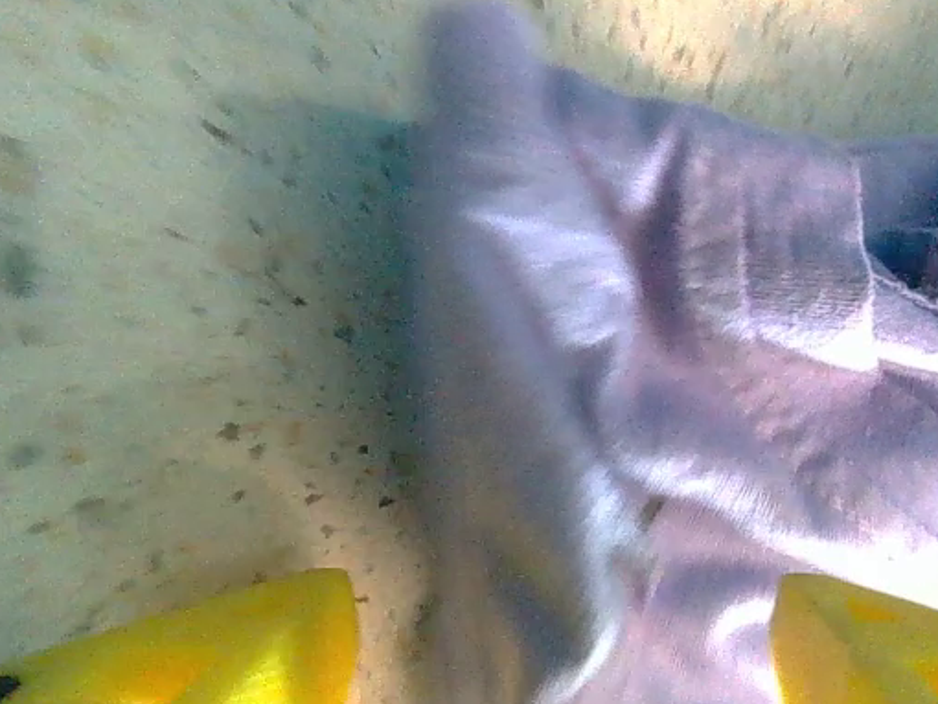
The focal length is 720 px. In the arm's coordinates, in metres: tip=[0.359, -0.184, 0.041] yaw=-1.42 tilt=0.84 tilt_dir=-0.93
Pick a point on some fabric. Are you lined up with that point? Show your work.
Fabric: at (727, 355)
Going straight down, the gripper lands at: (449, 552)
Offset right in the image ≈ 0.056 m
Offset up in the image ≈ 0.027 m
Image right, in the arm's axes = (cos(yaw), sin(yaw)) = (cos(-1.42), sin(-1.42)) = (0.150, -0.989)
Image up, in the arm's axes = (-sin(yaw), cos(yaw)) = (0.989, 0.150)
Move = offset right × image right + offset up × image up = 0.056 × (0.150, -0.989) + 0.027 × (0.989, 0.150) = (0.035, -0.051) m
Goal = tip + move = (0.359, -0.184) + (0.035, -0.051) = (0.394, -0.235) m
Distance to move = √(0.035² + (-0.051)²) = 0.062 m
Lined up (within 0.02 m)? 0.062 ≥ 0.02, so no
